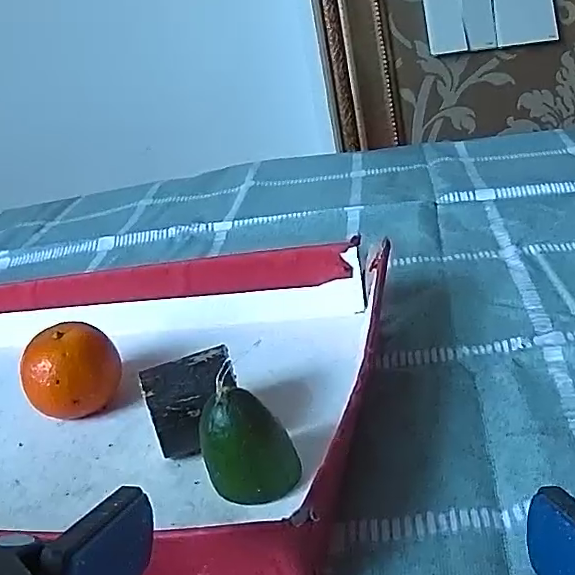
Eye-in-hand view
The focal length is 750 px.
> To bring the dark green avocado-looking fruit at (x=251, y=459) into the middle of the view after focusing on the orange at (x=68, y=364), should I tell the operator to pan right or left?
right
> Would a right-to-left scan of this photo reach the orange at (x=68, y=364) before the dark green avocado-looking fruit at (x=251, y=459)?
no
